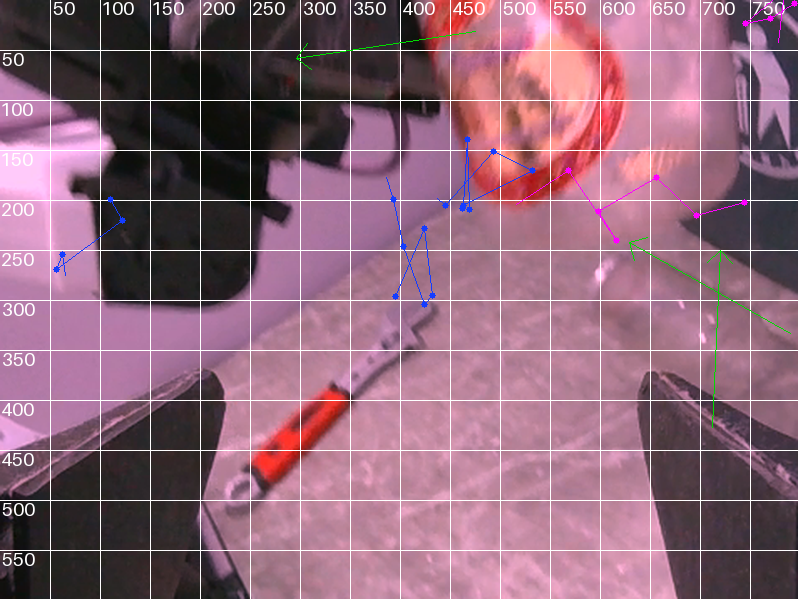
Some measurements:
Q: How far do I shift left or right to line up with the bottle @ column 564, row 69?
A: 25 mm to the right.
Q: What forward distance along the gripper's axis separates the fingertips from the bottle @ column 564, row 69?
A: Roughly 34 mm.
